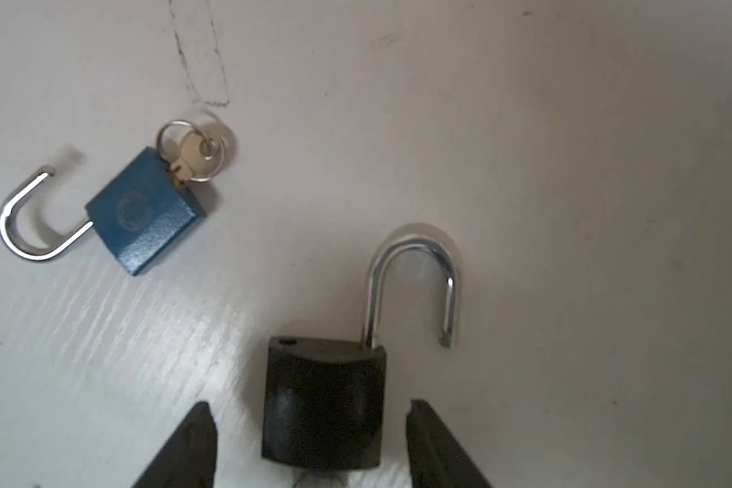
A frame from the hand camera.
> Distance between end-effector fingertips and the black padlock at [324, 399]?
approx 0.007 meters
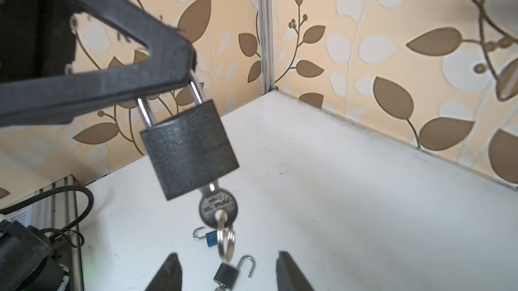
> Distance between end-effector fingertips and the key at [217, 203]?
approx 0.026 meters
